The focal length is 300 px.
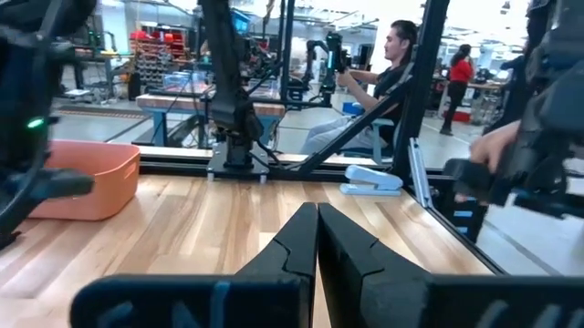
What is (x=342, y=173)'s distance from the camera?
64.9cm

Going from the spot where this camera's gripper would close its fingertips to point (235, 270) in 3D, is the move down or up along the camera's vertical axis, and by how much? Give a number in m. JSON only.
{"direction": "down", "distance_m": 0.108}

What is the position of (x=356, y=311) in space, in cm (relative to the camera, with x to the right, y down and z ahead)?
(1.3, 3.1, 6.3)

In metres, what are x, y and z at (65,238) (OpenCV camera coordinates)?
(-0.301, 0.094, 0.385)

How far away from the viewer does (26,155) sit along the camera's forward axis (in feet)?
0.83

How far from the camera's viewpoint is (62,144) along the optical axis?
0.51 metres

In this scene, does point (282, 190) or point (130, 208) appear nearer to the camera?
point (130, 208)

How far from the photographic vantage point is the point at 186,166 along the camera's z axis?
2.033 ft

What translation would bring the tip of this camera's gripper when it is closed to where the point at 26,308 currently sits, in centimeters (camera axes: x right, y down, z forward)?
(-26.8, 11.8, 17.3)

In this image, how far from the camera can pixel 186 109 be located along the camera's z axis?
1552 mm

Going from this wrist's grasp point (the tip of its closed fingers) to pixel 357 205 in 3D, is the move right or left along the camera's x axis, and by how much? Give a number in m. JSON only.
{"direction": "right", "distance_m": 0.109}

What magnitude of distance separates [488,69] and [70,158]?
16.589ft

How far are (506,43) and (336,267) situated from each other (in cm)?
528.2

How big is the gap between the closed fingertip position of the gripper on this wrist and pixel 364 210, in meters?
0.45

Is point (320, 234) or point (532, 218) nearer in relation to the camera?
point (320, 234)

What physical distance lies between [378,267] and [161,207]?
0.49 meters

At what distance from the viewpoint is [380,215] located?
1.721ft

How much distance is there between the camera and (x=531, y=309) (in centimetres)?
3.6

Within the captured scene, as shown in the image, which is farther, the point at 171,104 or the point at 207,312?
the point at 171,104

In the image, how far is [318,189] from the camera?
61.0 centimetres

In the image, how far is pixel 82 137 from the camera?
10.226ft

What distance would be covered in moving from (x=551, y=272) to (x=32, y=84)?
2.53 meters

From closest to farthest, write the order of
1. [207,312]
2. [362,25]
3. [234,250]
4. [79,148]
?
[207,312], [234,250], [79,148], [362,25]

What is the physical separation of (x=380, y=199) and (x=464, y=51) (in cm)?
448.5

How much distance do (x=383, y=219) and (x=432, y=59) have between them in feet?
1.07

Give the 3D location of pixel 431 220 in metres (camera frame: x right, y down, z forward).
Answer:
(0.244, 0.097, 0.523)

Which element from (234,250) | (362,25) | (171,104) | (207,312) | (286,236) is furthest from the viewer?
(362,25)
